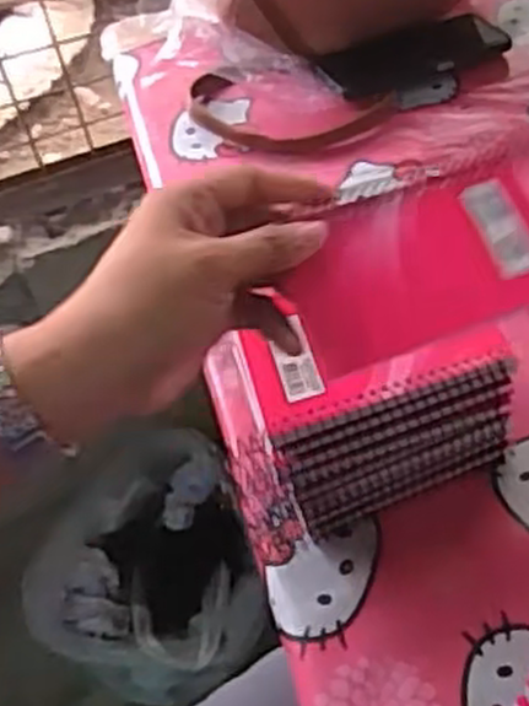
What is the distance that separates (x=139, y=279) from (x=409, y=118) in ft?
1.449

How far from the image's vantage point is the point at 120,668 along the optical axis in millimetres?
1230

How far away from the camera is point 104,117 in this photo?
1006 millimetres

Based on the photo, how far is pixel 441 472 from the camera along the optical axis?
55.7 cm

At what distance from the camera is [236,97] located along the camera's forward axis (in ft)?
2.713

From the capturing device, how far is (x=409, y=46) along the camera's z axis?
2.691 ft

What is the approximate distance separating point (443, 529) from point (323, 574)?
7.2cm

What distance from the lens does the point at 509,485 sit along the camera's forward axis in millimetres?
568

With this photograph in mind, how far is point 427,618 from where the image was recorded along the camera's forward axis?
532 mm

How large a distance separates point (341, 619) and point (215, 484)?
72.8cm

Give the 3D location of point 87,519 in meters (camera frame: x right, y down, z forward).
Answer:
(-0.204, 0.191, 1.238)

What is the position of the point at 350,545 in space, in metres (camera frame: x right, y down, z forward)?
(0.051, 0.107, 0.565)

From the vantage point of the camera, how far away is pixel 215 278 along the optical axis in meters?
0.408

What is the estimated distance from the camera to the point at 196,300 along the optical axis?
1.332 ft

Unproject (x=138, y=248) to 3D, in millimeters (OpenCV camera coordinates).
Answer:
(-52, -45, 410)

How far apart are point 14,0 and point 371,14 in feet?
1.102
